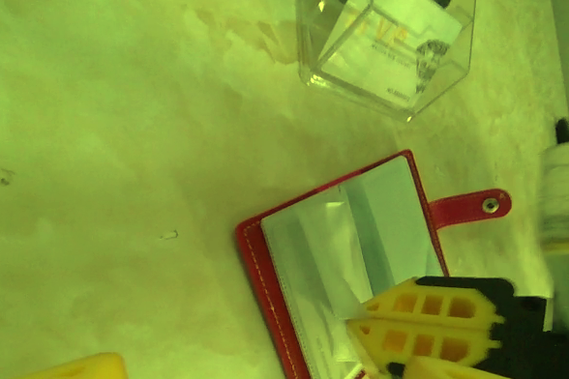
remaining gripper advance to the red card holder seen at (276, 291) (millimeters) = 76
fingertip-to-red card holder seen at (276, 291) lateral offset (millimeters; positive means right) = 5
